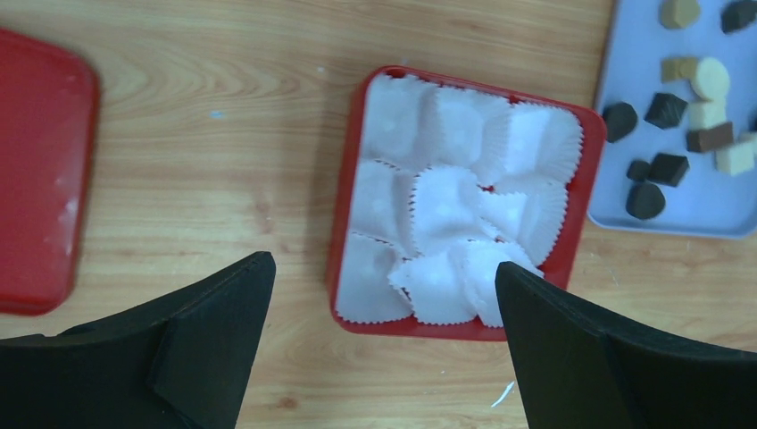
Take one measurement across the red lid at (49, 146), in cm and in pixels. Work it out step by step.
True size ≈ 18.4 cm
Edge pixels: (49, 46), (49, 310)
Apparent size = 310 - 46 = 264 px
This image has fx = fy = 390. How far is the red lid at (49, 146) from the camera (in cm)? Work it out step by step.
Depth = focal length × true size / apparent size = 390 × 18.4 / 264 = 27.2 cm
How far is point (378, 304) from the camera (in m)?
0.30
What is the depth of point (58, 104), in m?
0.25
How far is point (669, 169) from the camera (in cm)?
34.1
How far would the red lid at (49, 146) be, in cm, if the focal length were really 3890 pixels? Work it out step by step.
Depth = focal length × true size / apparent size = 3890 × 18.4 / 264 = 271.1 cm
